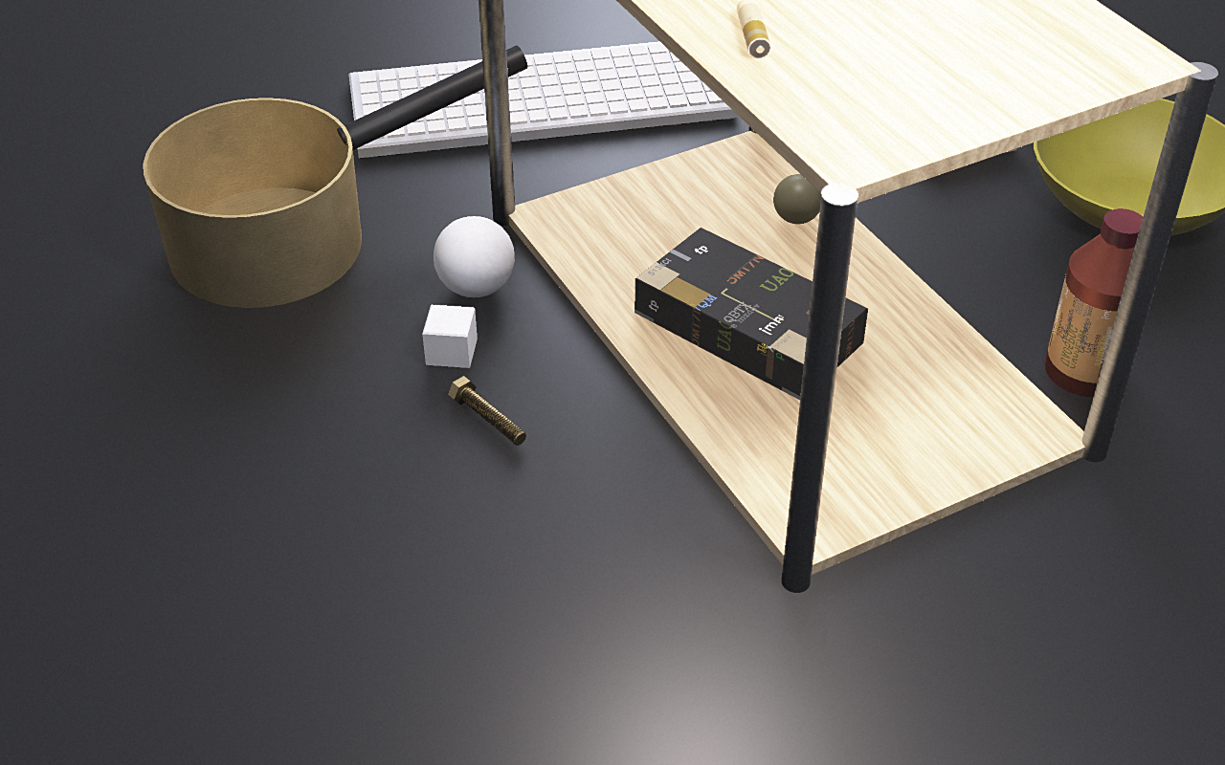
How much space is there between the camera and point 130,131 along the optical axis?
1.521 meters

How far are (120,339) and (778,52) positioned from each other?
0.610 metres

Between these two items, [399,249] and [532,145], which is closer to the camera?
[399,249]

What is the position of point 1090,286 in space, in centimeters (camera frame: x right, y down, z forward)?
(35.1, -7.1, 118.6)

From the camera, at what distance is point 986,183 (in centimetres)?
145.5

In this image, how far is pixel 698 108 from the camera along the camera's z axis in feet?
4.987

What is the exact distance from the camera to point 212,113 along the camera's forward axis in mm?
1382

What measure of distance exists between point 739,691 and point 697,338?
0.326 meters

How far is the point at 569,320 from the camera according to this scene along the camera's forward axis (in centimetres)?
131.8

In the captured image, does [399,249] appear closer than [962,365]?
No

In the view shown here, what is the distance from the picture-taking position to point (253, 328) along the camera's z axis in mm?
1313

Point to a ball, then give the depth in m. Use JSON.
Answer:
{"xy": [474, 256], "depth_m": 1.293}

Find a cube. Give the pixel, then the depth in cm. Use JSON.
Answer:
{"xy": [450, 336], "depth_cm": 125.4}

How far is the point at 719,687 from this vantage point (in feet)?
3.447

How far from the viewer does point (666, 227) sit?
1392 mm

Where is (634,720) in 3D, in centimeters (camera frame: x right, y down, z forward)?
(1.4, 21.6, 103.2)

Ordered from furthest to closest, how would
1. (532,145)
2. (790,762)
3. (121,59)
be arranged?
1. (121,59)
2. (532,145)
3. (790,762)

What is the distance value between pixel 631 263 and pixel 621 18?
41.7cm

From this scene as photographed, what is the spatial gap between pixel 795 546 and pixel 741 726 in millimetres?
126
